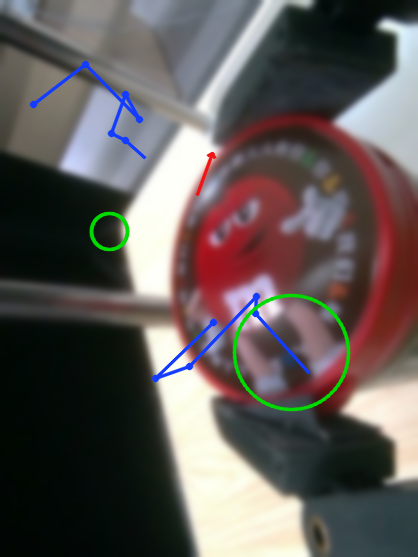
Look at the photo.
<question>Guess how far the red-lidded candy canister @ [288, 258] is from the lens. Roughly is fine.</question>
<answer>77 mm, roughly.</answer>
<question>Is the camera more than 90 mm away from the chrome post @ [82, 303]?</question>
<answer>Yep.</answer>
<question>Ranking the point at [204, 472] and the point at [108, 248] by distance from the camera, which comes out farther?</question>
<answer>Farther: the point at [108, 248]</answer>
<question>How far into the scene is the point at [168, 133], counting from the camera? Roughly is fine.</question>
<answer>Looks like 1461 mm.</answer>
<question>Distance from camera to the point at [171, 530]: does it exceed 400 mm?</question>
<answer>Yep.</answer>
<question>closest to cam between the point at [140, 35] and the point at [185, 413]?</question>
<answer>The point at [185, 413], I think.</answer>
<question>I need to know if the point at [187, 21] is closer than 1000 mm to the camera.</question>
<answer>Nope.</answer>
